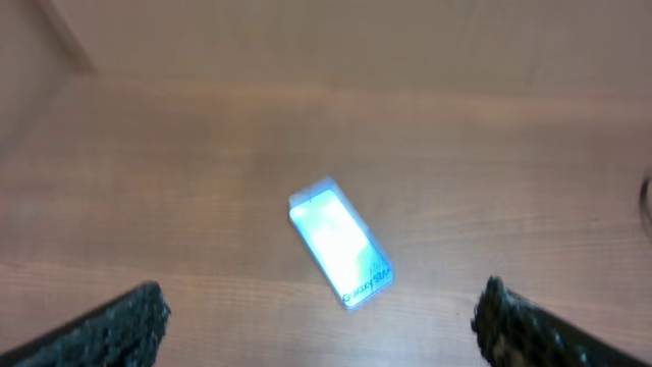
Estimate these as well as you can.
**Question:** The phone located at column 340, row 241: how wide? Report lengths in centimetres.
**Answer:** 8.5

